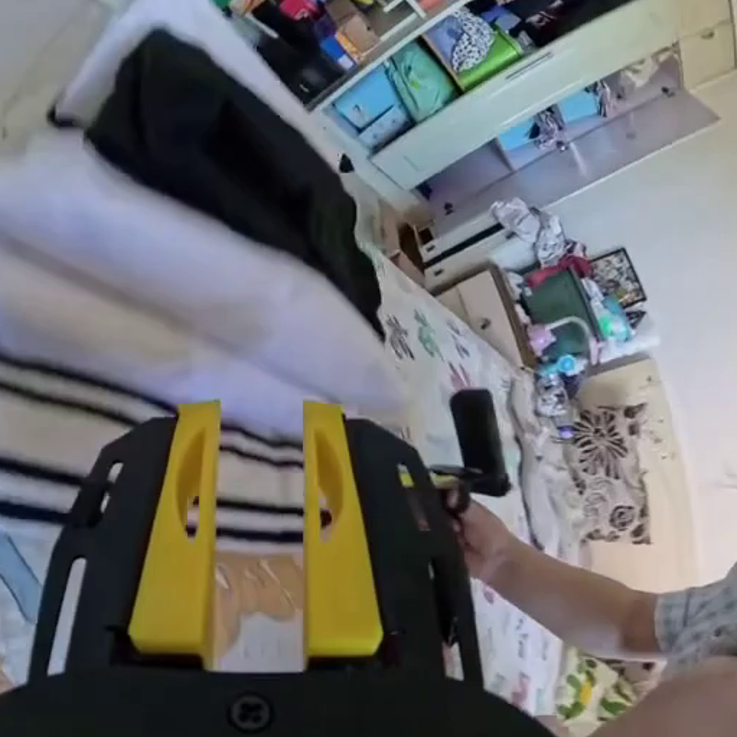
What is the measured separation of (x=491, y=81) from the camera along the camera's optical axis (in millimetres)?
1931

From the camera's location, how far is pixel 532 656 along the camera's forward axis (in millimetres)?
989

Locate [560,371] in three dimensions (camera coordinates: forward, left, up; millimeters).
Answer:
(2044, -1008, -6)

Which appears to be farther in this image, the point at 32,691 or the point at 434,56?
the point at 434,56

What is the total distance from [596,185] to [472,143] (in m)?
0.817

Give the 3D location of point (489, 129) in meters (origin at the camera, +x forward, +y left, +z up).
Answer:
(2.245, -0.809, 1.442)

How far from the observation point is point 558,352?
2066mm

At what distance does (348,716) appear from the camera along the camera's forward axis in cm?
4.3

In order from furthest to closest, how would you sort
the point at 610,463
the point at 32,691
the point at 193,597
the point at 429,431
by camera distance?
the point at 610,463 → the point at 429,431 → the point at 193,597 → the point at 32,691

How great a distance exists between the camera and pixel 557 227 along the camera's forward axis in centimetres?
211.8

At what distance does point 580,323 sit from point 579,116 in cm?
149.3

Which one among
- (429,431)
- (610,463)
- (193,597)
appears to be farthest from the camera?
(610,463)

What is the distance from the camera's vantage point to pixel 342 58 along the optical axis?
169.1cm

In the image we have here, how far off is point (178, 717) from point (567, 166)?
3.021m

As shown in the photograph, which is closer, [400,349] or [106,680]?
[106,680]

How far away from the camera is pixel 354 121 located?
7.347 ft

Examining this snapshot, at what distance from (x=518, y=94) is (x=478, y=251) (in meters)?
0.983

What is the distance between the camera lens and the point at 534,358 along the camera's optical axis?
79.90 inches

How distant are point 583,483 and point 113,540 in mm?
2182

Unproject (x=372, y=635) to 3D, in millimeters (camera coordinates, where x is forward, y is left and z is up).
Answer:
(61, -3, -45)

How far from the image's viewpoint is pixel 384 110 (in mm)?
2171

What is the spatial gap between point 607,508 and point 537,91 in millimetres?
2238
